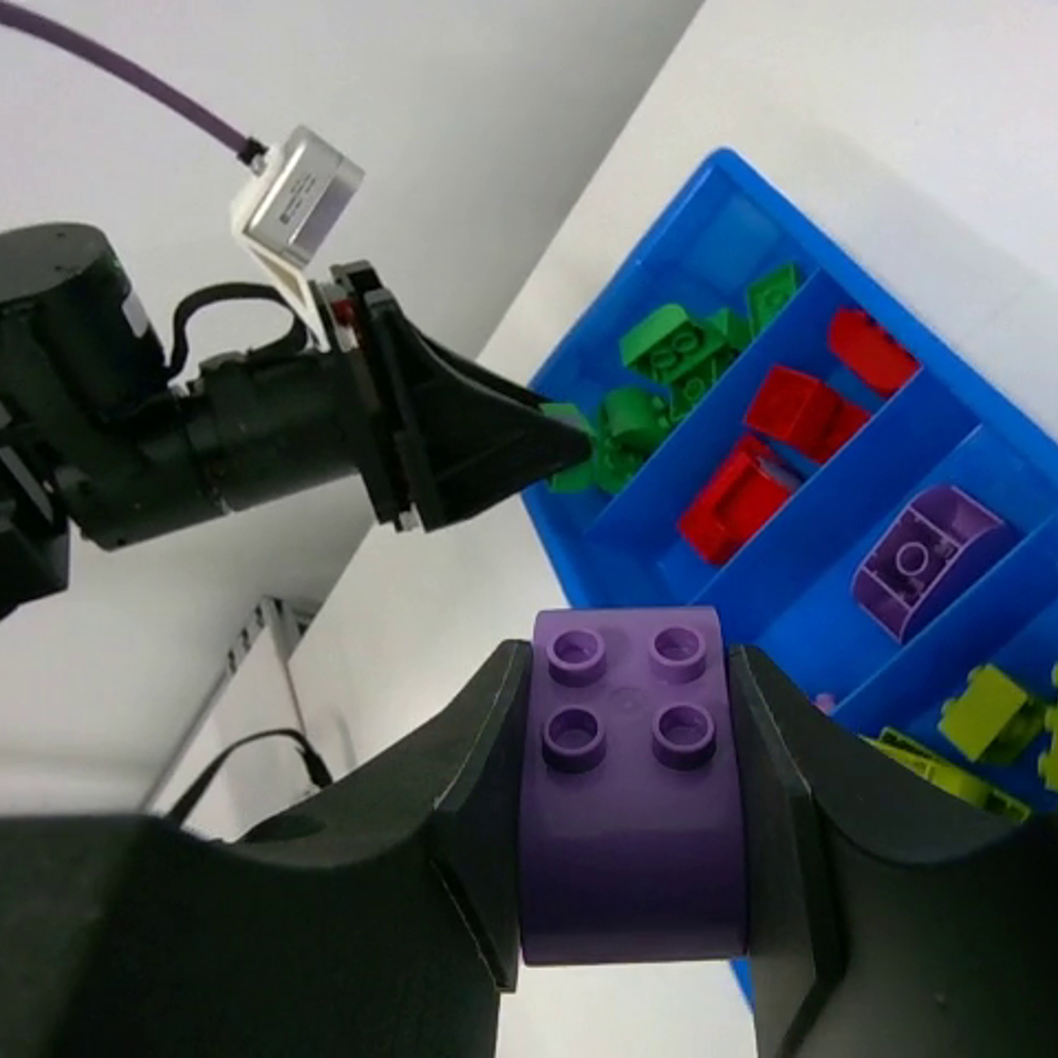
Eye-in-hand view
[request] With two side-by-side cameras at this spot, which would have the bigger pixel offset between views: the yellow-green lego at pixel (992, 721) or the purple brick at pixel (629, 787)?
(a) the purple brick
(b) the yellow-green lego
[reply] (a) the purple brick
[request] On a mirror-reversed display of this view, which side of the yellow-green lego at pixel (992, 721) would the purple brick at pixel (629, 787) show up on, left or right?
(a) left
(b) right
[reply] (b) right
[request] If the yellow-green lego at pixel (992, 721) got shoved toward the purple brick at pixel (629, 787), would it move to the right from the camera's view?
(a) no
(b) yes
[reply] (a) no
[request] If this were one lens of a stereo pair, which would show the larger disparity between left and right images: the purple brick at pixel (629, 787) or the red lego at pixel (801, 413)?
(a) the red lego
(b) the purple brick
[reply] (b) the purple brick
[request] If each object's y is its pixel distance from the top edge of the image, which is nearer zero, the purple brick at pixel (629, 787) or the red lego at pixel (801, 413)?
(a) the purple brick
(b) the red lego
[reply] (b) the red lego
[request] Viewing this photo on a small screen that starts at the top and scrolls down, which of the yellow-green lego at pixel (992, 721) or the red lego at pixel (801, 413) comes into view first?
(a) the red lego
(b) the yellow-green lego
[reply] (a) the red lego
